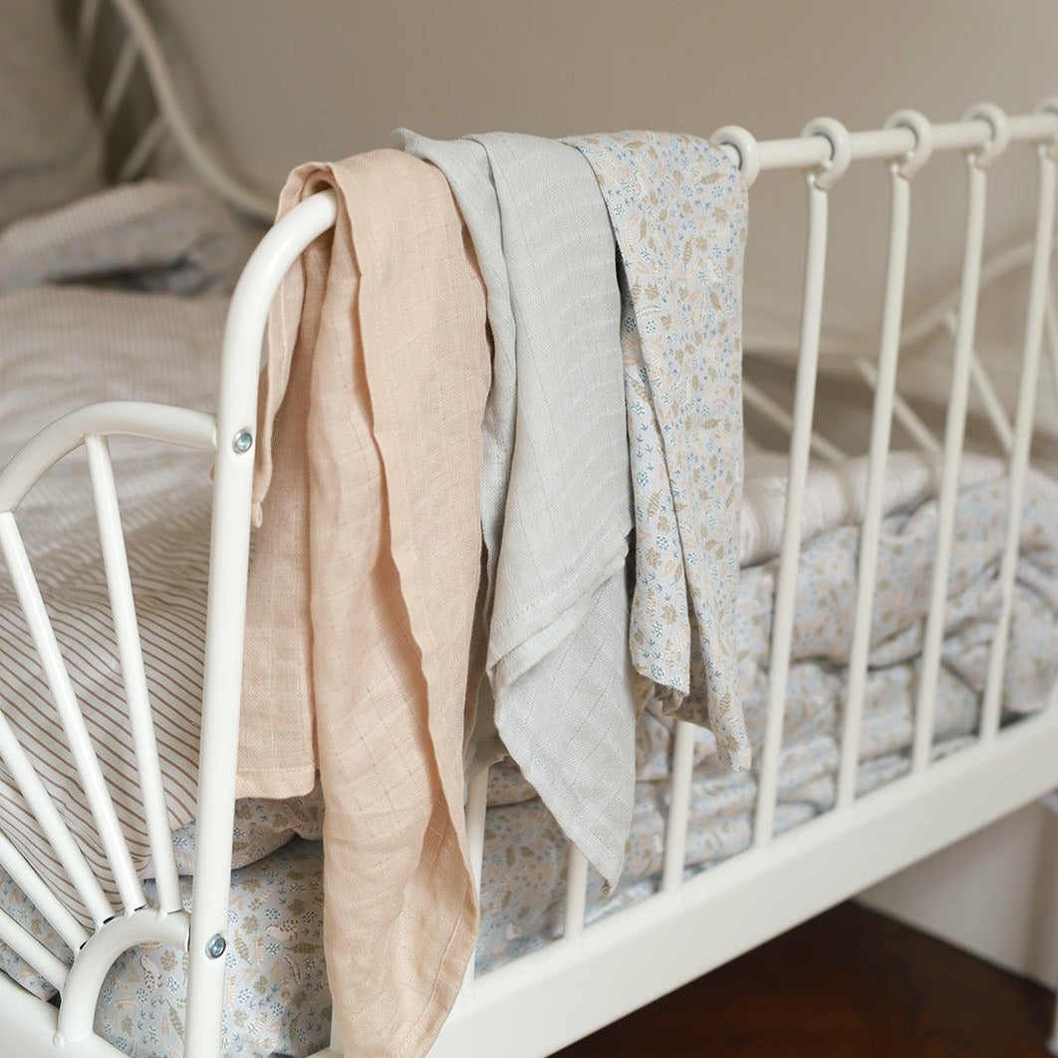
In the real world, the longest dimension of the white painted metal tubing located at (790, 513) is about 40 cm.
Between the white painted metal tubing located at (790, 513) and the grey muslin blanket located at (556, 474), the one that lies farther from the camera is the white painted metal tubing.
